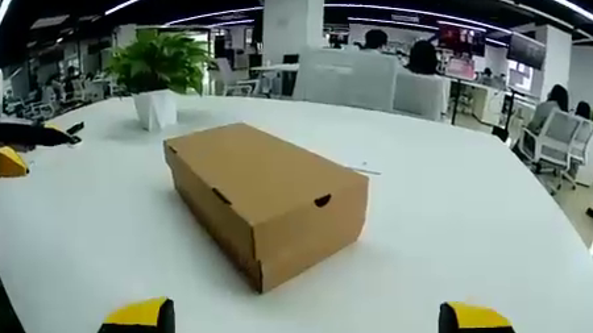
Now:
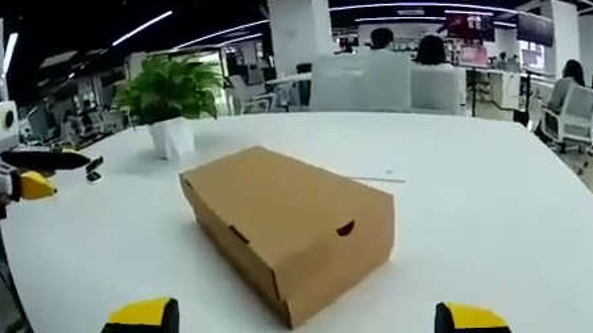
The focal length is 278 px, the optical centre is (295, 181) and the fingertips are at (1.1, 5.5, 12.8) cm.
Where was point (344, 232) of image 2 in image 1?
[321, 203]
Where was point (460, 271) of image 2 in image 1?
[427, 262]
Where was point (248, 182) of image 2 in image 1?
[232, 152]
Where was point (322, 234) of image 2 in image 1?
[301, 202]
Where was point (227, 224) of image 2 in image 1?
[209, 186]
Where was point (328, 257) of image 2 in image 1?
[305, 225]
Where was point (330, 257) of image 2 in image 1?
[306, 225]
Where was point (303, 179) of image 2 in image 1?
[286, 154]
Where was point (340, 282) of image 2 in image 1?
[312, 253]
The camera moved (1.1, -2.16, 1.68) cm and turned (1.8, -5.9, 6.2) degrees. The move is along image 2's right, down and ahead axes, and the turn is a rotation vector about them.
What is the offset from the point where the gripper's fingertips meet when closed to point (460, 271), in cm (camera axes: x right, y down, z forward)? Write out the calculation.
Match in image 1: (427, 262)
Lens distortion: too large to triangulate
Estimated depth ≈ 28.4 cm
Right of the camera ≈ 20.1 cm
Down from the camera ≈ 11.0 cm
From the fingertips = (right, down, depth) - fingertips = (20.1, 11.0, 28.4) - (1.1, 5.5, 12.8) = (19.0, 5.5, 15.6) cm
Between the fingers? no
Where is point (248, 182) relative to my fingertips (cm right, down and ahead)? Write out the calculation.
Match in image 1: (232, 152)
Lens distortion: too large to triangulate
Estimated depth ≈ 37.5 cm
Right of the camera ≈ -6.5 cm
Down from the camera ≈ 0.0 cm
From the fingertips = (right, down, depth) - fingertips = (-6.5, 0.0, 37.5) - (1.1, 5.5, 12.8) = (-7.6, -5.5, 24.7) cm
Between the fingers? no
